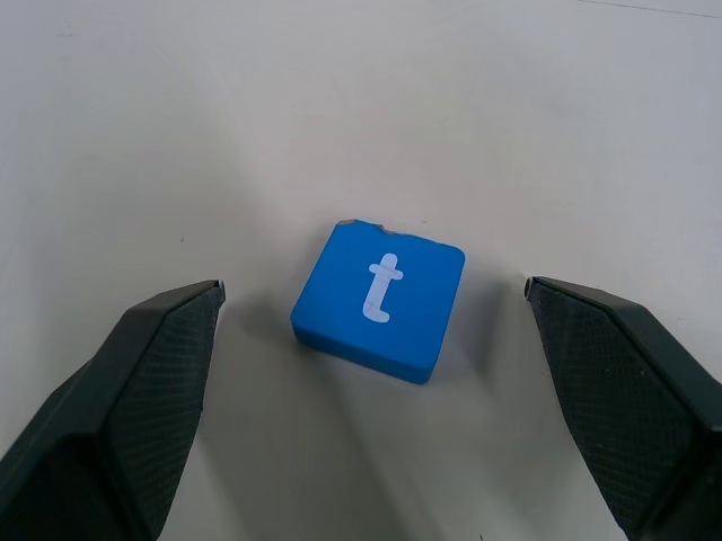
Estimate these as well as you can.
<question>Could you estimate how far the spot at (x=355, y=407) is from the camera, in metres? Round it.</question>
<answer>Approximately 0.09 m.</answer>
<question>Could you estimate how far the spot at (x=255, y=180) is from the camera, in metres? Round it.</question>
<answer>Approximately 0.13 m.</answer>
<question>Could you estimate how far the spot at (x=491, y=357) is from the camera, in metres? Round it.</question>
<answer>Approximately 0.10 m.</answer>
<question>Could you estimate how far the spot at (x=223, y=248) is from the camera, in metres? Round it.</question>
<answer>Approximately 0.11 m.</answer>
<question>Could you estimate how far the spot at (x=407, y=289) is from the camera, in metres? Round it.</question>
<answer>Approximately 0.09 m.</answer>
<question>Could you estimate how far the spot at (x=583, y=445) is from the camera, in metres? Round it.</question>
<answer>Approximately 0.08 m.</answer>
